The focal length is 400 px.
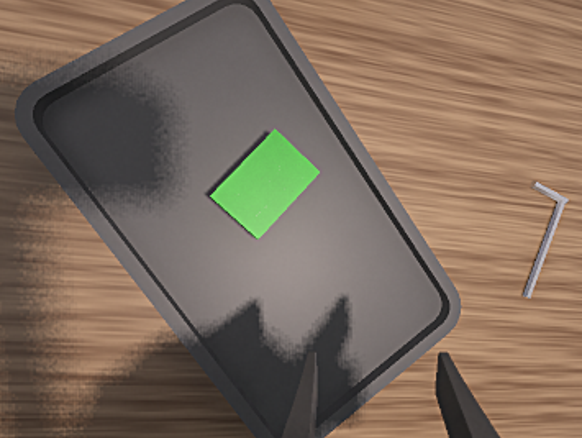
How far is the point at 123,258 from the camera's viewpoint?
0.659ft

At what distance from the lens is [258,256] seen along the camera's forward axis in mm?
218

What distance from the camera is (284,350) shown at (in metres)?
0.218

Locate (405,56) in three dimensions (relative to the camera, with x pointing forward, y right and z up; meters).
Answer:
(0.237, 0.071, 0.097)

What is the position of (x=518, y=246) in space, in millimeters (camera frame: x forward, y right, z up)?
(242, 149, -19)

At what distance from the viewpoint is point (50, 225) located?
209 mm

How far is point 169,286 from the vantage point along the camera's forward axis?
21.2 cm

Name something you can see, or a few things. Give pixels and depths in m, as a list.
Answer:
- tray [190,258]: 0.214 m
- hex key [548,235]: 0.241 m
- block [264,184]: 0.199 m

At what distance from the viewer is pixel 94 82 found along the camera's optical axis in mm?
212

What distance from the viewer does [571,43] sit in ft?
0.831

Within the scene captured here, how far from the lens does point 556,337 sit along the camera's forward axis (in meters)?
0.243
